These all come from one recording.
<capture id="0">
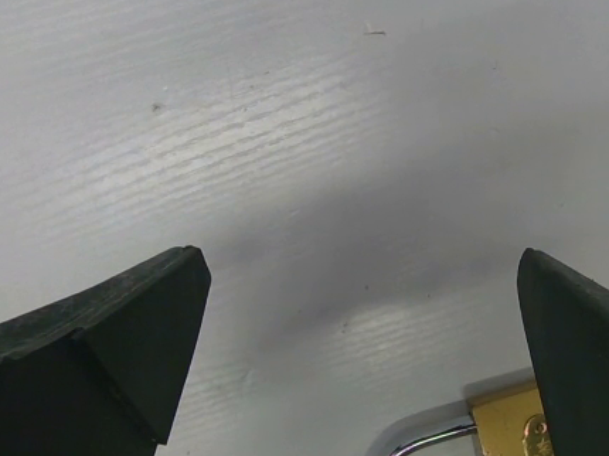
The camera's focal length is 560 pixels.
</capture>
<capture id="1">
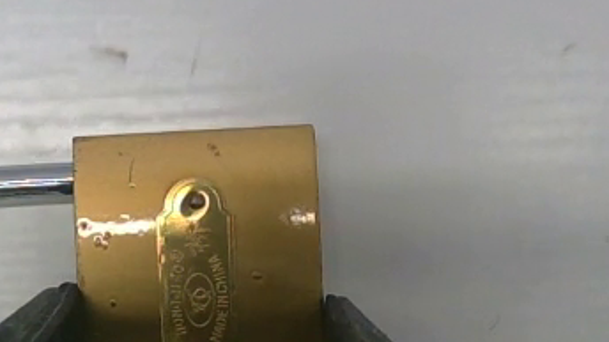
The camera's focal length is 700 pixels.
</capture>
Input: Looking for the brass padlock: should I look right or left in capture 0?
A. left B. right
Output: B
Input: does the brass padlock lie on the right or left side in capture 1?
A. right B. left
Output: B
